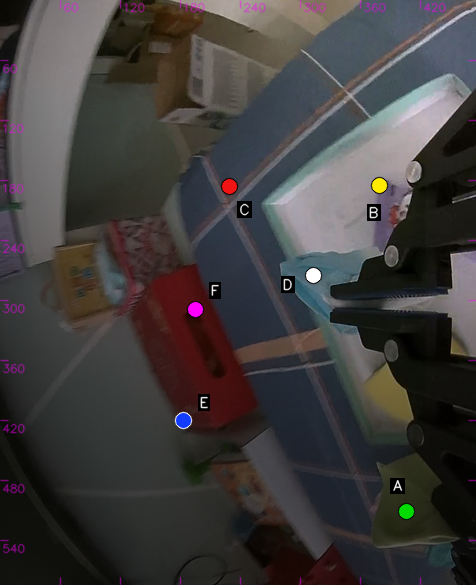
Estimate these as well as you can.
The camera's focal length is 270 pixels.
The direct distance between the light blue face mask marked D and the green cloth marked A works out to 17 cm.
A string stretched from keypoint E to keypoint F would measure 30 cm.
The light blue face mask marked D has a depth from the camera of 15 cm.
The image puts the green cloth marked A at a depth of 11 cm.
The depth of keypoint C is 36 cm.
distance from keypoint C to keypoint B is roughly 21 cm
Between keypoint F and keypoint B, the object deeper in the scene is keypoint F.
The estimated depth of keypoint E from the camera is 63 cm.
